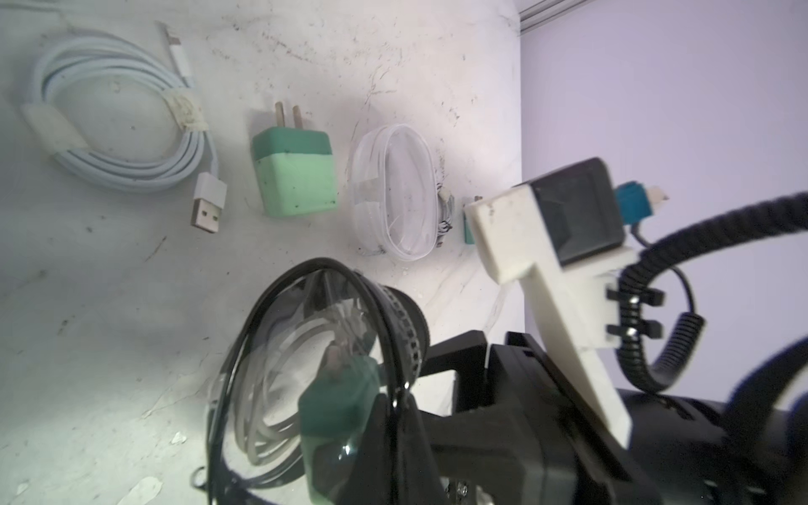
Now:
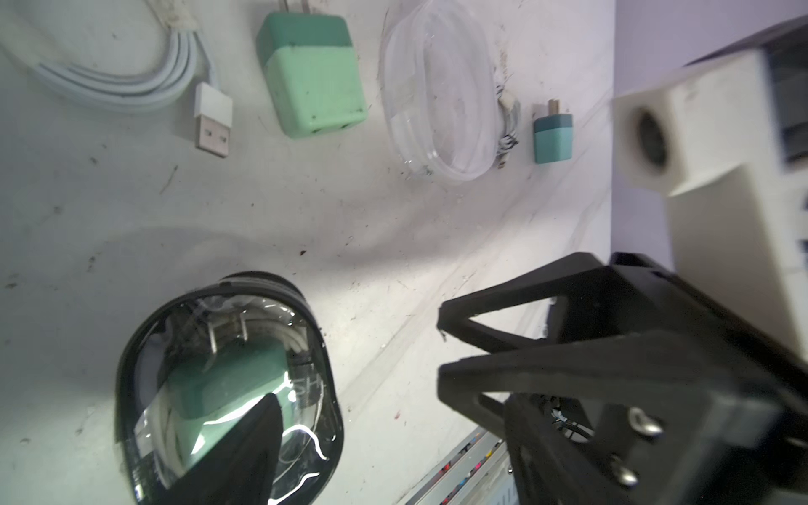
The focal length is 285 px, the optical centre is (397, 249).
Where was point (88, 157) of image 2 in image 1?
[85, 226]
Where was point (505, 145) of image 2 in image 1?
[442, 229]
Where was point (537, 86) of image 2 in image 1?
[466, 183]
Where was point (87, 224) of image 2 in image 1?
[69, 287]
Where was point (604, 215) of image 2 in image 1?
[519, 287]
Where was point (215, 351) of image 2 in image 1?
moved
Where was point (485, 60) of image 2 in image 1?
[429, 169]
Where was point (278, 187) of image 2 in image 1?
[253, 257]
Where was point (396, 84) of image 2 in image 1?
[361, 180]
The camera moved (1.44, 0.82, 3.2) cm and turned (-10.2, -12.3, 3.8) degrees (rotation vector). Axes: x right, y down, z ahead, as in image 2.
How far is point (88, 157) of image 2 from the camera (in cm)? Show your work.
Same point in image 1: (85, 226)
Lens distortion: small
Corrected for the turn = (85, 226) rotated by (10.2, 12.3, -3.8) degrees = (188, 198)
Disparity in x = 188 - 88 = 100 px
Pixels from centre = 188 - 397 = -209 px
Depth = (focal length * move right - pixels from centre * move ahead) / disparity = (285 * 1.44 - (-209) * 3.2) / 100 = (410.4 - (-668.8)) / 100 = 1079.2 / 100 = 10.8 cm
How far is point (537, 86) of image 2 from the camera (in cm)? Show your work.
Same point in image 1: (466, 183)
Lens distortion: small, but non-square pixels can throw off triangulation
Estimated depth ~ 31.6 cm
